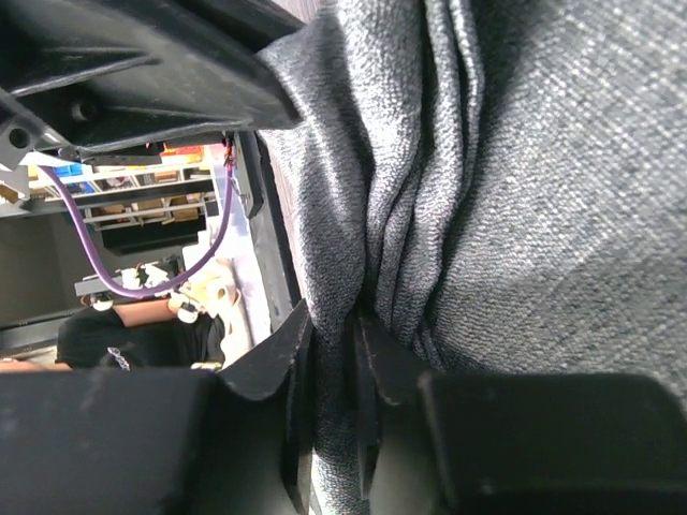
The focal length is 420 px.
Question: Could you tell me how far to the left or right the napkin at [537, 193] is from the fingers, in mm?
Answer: right 45 millimeters

